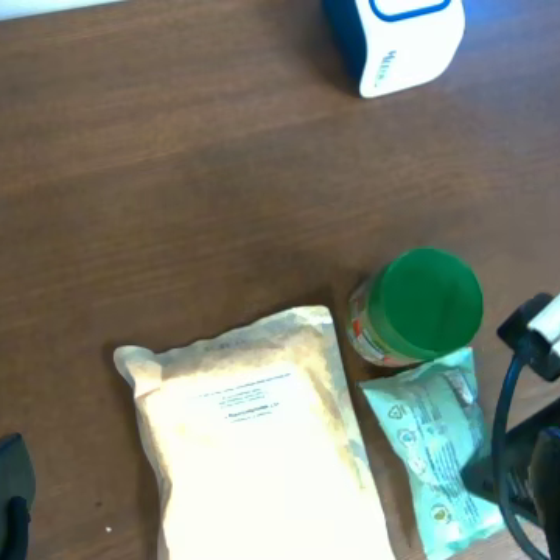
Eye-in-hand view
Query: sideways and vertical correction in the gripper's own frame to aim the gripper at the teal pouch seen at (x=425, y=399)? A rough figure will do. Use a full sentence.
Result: The in-plane displacement from the gripper axis to the teal pouch seen at (x=425, y=399) amounts to 9 cm right and 15 cm down.
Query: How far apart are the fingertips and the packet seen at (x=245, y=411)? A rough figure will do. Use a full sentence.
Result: The separation between the fingertips and the packet seen at (x=245, y=411) measures 24 cm.
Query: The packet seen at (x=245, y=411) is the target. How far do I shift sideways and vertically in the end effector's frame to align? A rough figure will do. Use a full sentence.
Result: Aligning the claw with the packet seen at (x=245, y=411) in the tool frame takes 3 cm left and 15 cm down.
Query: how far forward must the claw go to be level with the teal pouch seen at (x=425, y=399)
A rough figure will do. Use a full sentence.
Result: The fingertips would draw even with the teal pouch seen at (x=425, y=399) after a forward move of 20 cm.
